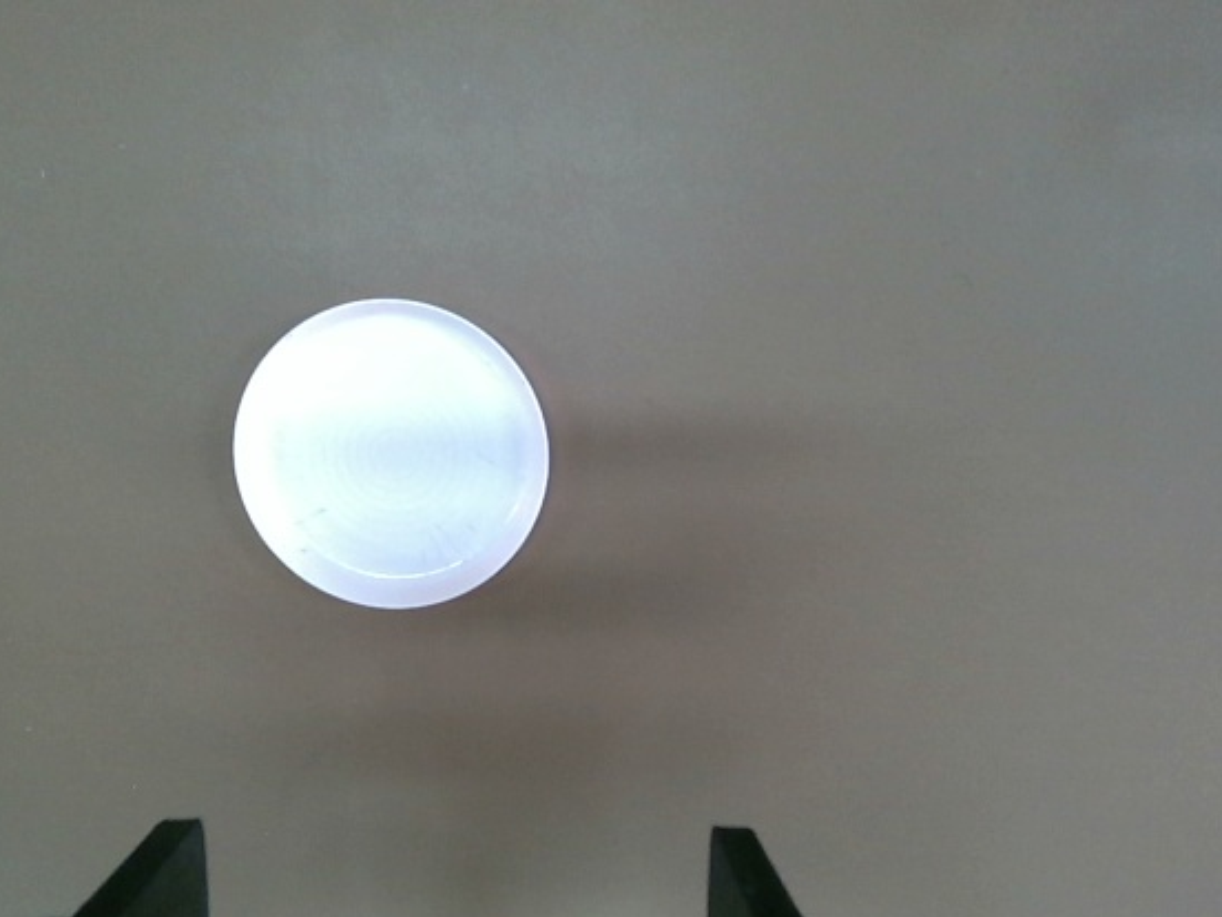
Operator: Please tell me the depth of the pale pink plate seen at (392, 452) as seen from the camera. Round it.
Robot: around 0.52 m
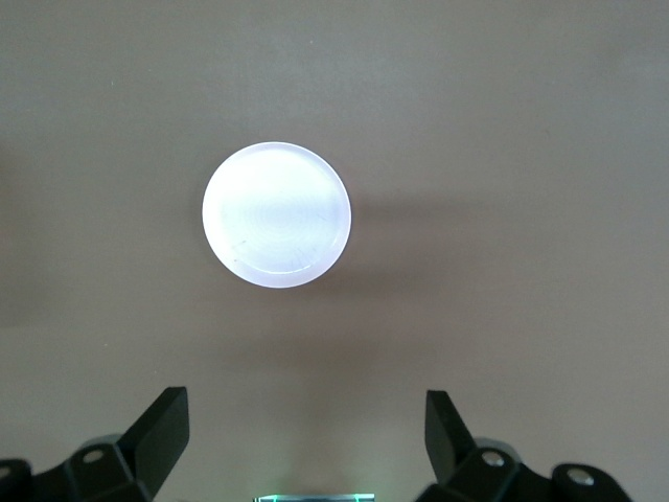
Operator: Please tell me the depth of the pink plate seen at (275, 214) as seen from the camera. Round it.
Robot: around 0.52 m
